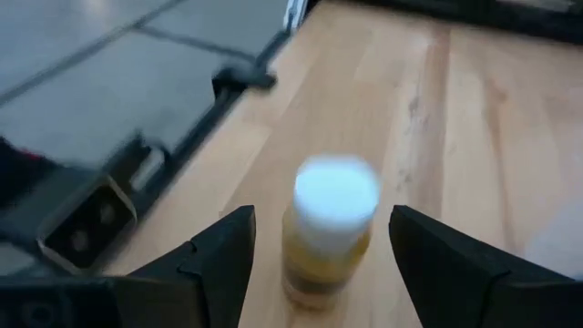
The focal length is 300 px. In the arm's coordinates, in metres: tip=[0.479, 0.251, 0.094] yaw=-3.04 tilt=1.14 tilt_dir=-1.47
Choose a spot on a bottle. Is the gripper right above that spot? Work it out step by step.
Bottle: at (337, 189)
Spot straight below the gripper: (321, 215)
Gap right in the image ~ 0.004 m
Gap up in the image ~ -0.002 m
Image right, in the arm's axes = (cos(yaw), sin(yaw)) = (cos(-3.04), sin(-3.04)) = (-0.995, -0.101)
Image up, in the arm's axes = (-sin(yaw), cos(yaw)) = (0.101, -0.995)
Move = gap right * image right + gap up * image up = 0.004 * (-0.995, -0.101) + (-0.002) * (0.101, -0.995) = (-0.004, 0.002) m
New position = tip + move = (0.479, 0.251) + (-0.004, 0.002) = (0.475, 0.253) m
Length of the move = sqrt((-0.004)**2 + 0.002**2) = 0.004 m
Lined up (within 0.02 m)? 0.004 < 0.02, so yes
